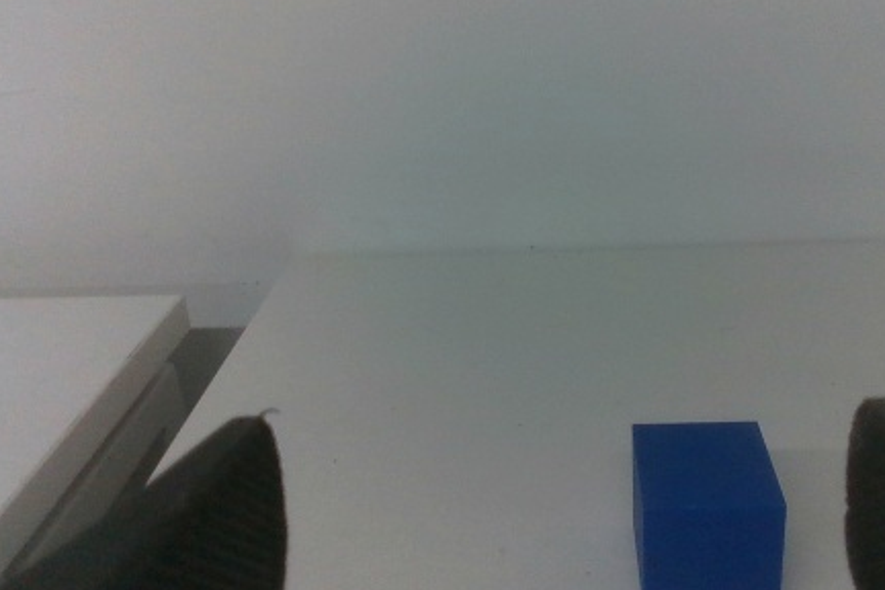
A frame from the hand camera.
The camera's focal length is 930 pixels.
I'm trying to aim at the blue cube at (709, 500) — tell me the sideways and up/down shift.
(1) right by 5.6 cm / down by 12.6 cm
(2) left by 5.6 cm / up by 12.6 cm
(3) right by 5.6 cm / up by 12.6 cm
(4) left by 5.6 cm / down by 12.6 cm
(1) right by 5.6 cm / down by 12.6 cm
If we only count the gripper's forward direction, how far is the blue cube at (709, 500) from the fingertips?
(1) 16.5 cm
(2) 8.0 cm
(1) 16.5 cm
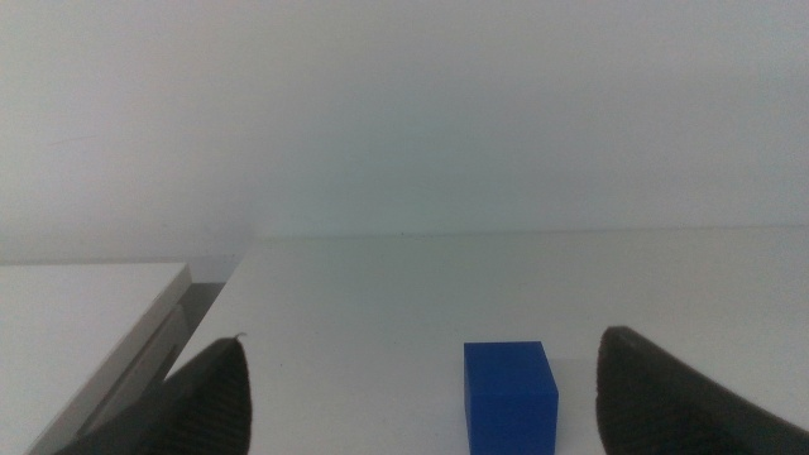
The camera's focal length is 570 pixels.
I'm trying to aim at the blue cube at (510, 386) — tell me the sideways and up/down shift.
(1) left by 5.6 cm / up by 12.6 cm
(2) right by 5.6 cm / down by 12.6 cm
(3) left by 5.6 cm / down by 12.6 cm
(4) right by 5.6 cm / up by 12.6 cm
(2) right by 5.6 cm / down by 12.6 cm
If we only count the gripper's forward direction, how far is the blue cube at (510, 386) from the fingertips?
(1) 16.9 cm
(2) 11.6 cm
(1) 16.9 cm
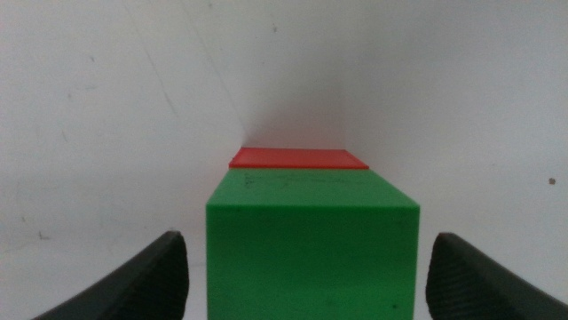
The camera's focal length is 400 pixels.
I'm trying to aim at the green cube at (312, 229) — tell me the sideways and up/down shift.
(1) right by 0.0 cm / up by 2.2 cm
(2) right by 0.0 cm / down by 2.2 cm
(1) right by 0.0 cm / up by 2.2 cm
